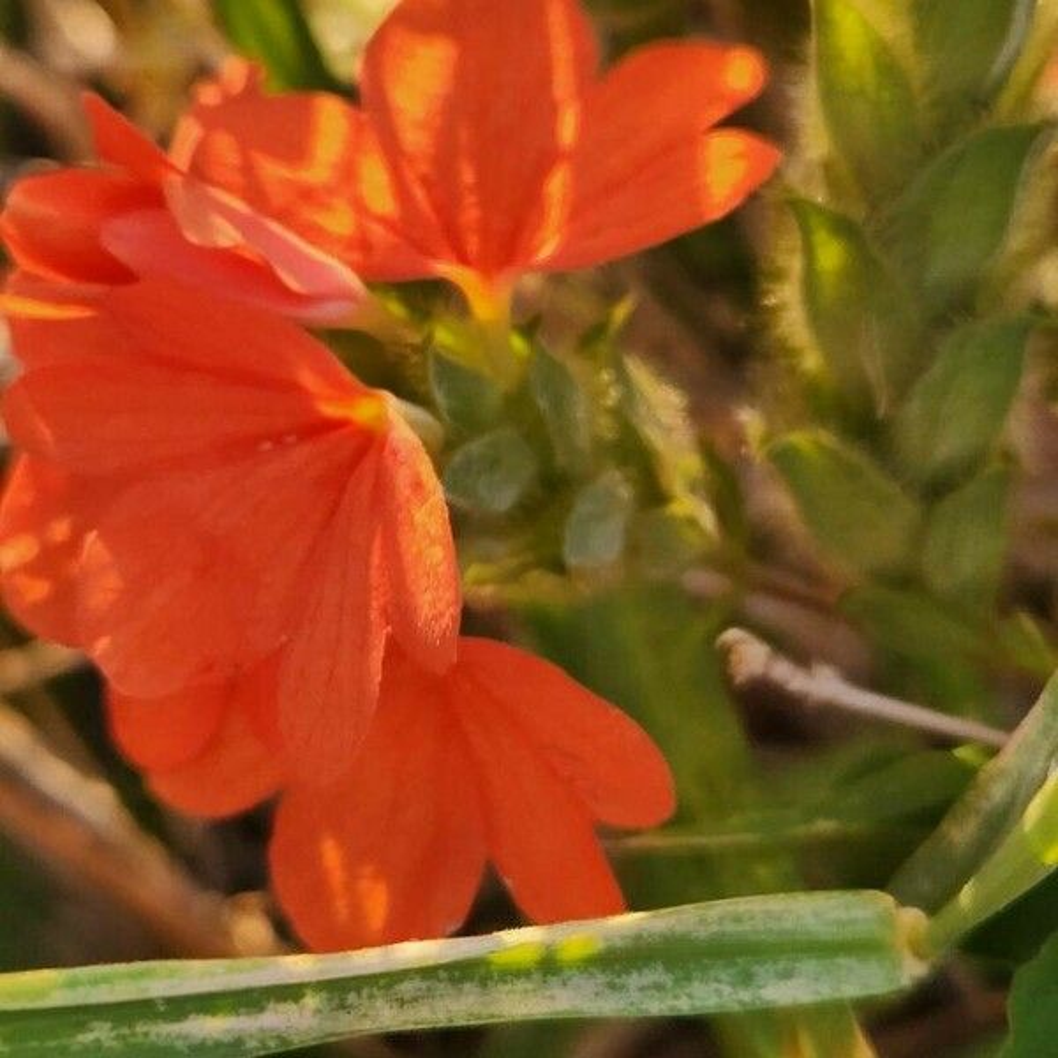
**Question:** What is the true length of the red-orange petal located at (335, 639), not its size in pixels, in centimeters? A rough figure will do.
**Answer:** 2 cm

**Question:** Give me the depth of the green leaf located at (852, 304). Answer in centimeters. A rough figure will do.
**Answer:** 18 cm

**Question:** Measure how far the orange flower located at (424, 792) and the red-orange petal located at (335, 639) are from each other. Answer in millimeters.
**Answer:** 21 mm

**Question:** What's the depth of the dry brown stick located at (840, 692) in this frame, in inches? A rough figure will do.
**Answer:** 8 in

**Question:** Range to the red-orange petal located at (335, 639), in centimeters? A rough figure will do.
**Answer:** 17 cm

